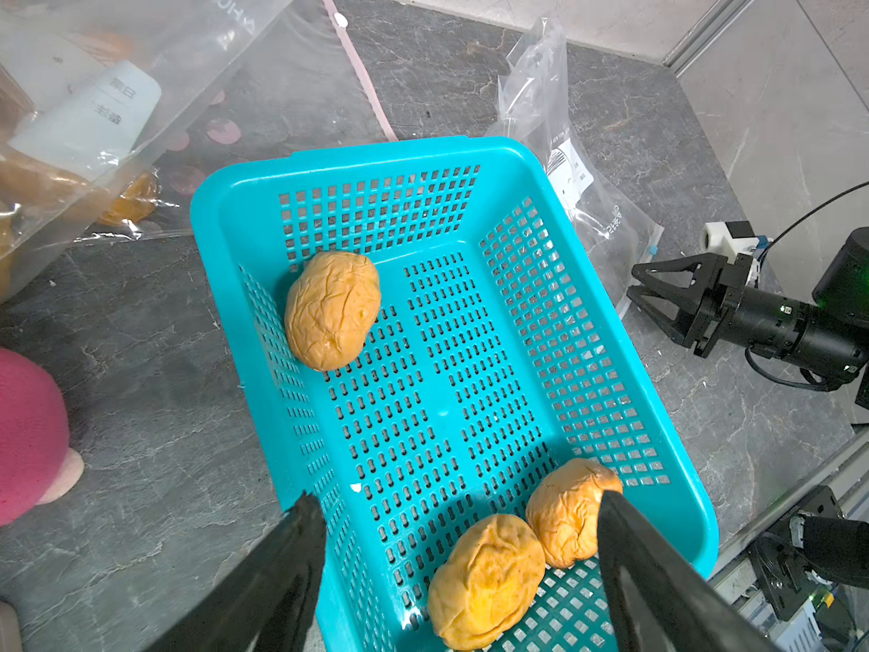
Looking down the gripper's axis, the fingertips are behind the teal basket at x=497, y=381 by 0.23 m.
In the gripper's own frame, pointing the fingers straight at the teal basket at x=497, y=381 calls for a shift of 0.03 m right and 0.13 m down.
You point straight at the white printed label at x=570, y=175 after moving 0.12 m right and 0.03 m up.
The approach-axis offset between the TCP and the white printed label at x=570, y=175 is 0.38 m.
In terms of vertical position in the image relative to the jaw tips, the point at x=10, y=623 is further down.
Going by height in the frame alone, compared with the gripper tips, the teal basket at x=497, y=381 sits higher.
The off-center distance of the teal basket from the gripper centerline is 0.03 m right.
